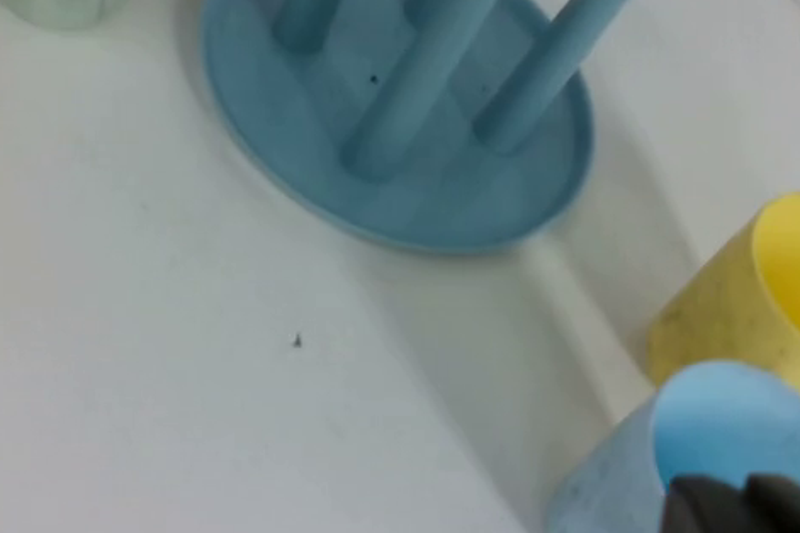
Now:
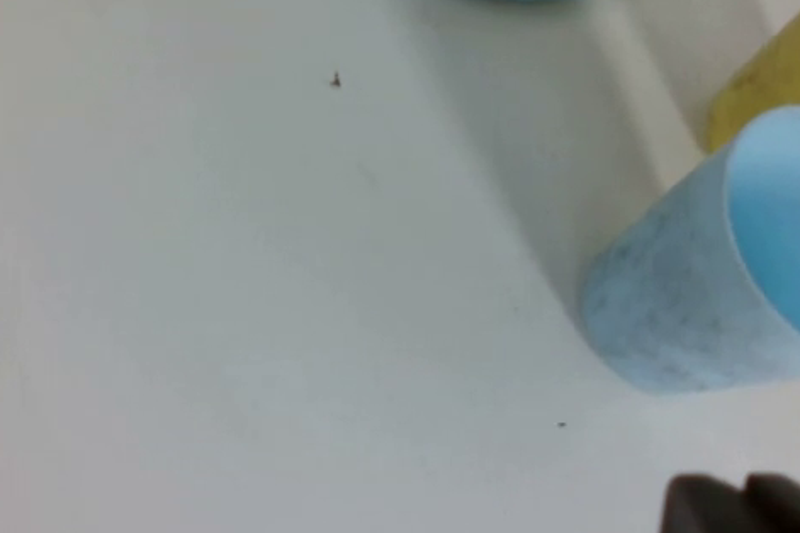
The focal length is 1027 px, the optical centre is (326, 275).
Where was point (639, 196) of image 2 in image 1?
[588, 427]
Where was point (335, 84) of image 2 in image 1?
[296, 345]
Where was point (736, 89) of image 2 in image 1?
[665, 322]
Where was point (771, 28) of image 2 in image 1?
[696, 256]
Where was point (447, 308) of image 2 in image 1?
out of view
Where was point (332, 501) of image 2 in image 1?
out of view
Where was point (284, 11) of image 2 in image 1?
[247, 284]
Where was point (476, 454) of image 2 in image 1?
out of view
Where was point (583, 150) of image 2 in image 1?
[531, 388]
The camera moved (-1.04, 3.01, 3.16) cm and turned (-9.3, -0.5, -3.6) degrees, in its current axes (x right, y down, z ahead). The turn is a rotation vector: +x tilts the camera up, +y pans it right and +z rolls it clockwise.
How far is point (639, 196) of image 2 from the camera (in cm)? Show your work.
Same point in image 1: (588, 427)
Lens distortion: small
Corrected for the turn = (588, 427) rotated by (9.3, 0.5, 3.6) degrees = (590, 276)
Disparity in y = 276 - 196 = 80 px
Pixels from centre = 276 - 275 = 1 px
Depth = (focal length × move down - pixels from centre × move ahead) / disparity = (1027 × 3.01 - 1 × 3.16) / 80 = (3091.27 - 3.16) / 80 = 3088.11 / 80 = 38.6 cm
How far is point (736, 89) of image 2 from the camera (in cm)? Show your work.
Same point in image 1: (665, 322)
Lens distortion: small
Corrected for the turn = (665, 322) rotated by (9.3, 0.5, 3.6) degrees = (678, 176)
Disparity in y = 176 - 89 = 87 px
Pixels from centre = 176 - 275 = -99 px
Depth = (focal length × move down - pixels from centre × move ahead) / disparity = (1027 × 3.01 - (-99) × 3.16) / 87 = (3091.27 - (-312.84)) / 87 = 3404.11 / 87 = 39.1 cm
